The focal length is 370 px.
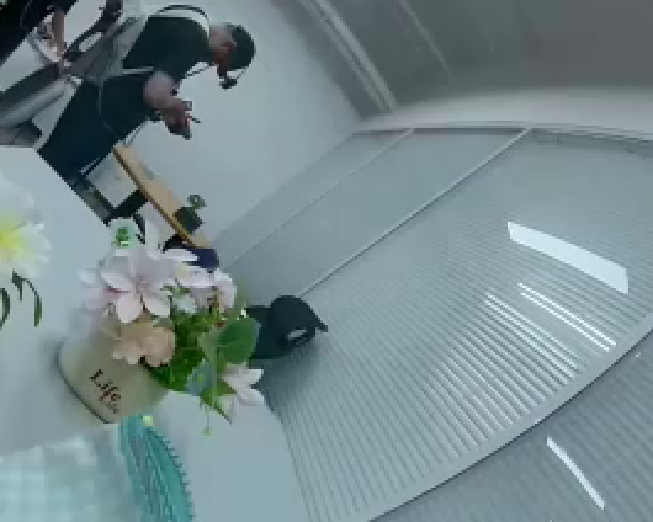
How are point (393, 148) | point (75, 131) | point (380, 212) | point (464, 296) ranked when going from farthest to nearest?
point (393, 148)
point (380, 212)
point (75, 131)
point (464, 296)

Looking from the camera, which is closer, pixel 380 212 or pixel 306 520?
pixel 306 520

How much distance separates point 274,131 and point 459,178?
86.47 inches

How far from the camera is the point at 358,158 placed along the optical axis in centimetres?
306.1

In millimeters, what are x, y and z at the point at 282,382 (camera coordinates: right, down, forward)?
(-134, 406, 1235)

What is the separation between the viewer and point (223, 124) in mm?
3435

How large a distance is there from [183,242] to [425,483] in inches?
67.31

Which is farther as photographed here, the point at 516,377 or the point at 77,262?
the point at 516,377

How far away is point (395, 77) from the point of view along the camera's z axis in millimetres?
3612

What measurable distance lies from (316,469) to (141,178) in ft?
5.609

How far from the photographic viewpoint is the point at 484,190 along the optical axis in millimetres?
1684

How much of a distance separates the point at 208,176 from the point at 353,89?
1639 mm

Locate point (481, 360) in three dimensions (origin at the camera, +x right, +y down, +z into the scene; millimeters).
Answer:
(393, 224, 952)

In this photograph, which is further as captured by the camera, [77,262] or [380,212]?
[380,212]

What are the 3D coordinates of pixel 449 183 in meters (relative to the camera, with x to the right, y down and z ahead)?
(0.572, -0.364, 1.892)

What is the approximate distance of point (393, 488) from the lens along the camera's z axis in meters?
0.735

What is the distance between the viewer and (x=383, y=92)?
365.3 centimetres

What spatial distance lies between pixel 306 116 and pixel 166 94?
8.006 feet

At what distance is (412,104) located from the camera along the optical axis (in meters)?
3.593

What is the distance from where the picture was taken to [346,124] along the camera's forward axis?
388.3 centimetres

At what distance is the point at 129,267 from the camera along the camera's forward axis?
0.952 feet

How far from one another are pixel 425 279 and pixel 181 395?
1.017 m

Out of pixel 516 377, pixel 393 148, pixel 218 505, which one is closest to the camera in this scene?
pixel 218 505
